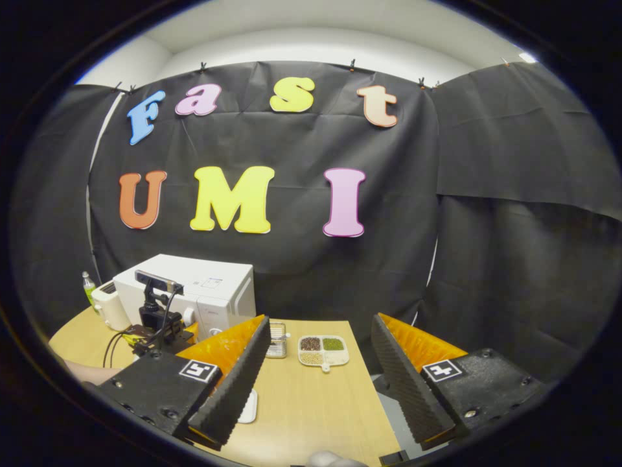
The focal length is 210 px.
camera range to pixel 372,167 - 75.1 cm
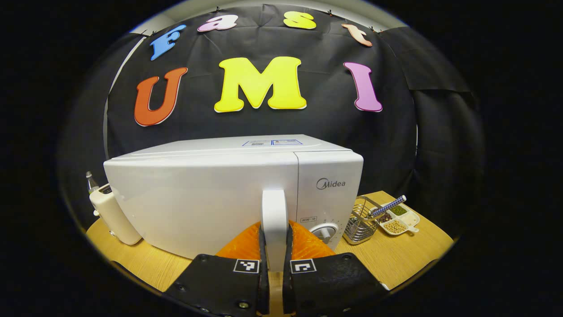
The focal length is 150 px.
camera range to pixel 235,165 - 11.6 cm
